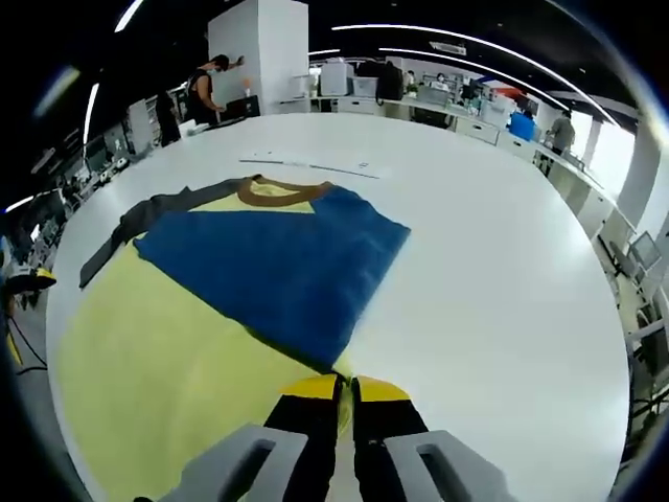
Q: how far between the thin white strip located at (314, 165) and the brown collar located at (282, 191)
(in centimetres) Round it. Leave out the unit.
A: 10
Q: Check whether the brown collar located at (282, 191) lies at a greater depth than the yellow garment located at (158, 334).
A: Yes
Q: Measure how far the yellow garment located at (158, 334) and the blue sleeve located at (272, 267) are from each other. (in centimetres) Round it. Leave out the unit.
A: 12
Q: i need the depth for point (347, 144)
(in centimetres) Round it. Leave out the unit.
A: 42
Q: If I drew a straight line from point (347, 144) to the table located at (491, 292), how long would it be, in centimetres? Round it. Leave out the unit.
A: 40
Q: How far does the thin white strip located at (314, 165) lie from the point of view of this shot, in centimetres? Round it. Leave out the unit.
A: 33
